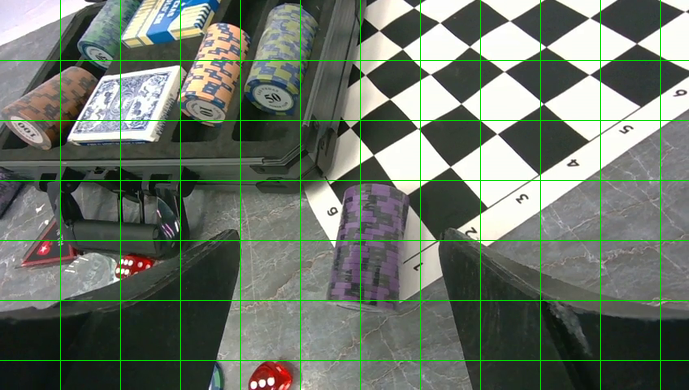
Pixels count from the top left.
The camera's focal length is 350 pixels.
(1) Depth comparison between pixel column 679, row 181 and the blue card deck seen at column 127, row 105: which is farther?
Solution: The blue card deck seen at column 127, row 105
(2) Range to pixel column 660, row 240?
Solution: Roughly 0.18 m
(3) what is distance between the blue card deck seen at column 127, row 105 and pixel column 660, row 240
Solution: Roughly 0.36 m
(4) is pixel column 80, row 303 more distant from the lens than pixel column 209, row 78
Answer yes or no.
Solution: No
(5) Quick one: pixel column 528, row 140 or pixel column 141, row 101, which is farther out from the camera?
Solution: Pixel column 141, row 101
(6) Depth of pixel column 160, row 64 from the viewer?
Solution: Roughly 0.29 m
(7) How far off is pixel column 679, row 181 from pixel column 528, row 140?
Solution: Roughly 0.08 m
